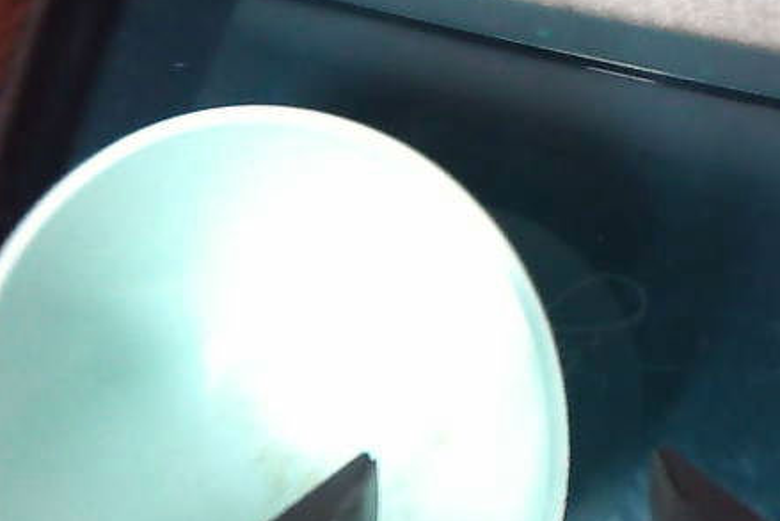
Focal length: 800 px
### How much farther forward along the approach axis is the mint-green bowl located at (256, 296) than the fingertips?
7.2 centimeters.

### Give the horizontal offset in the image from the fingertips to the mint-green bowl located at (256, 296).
6.1 centimeters left.

